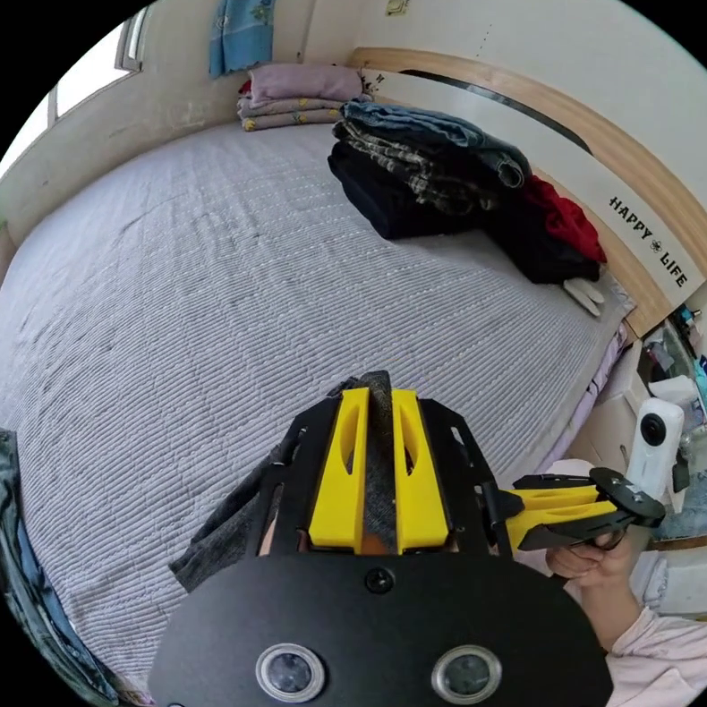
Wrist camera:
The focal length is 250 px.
### Need the camera-distance difference: pixel (240, 251) minus pixel (547, 390).
That's about 11.6 centimeters.

### Need the camera-distance difference: pixel (218, 245) minus pixel (283, 326).
That's about 10.9 centimeters.

### what is distance of pixel (218, 276) to the camera
Roughly 51.2 centimeters.

### Tell me the distance from the camera to pixel (417, 192).
Around 56.4 centimeters.

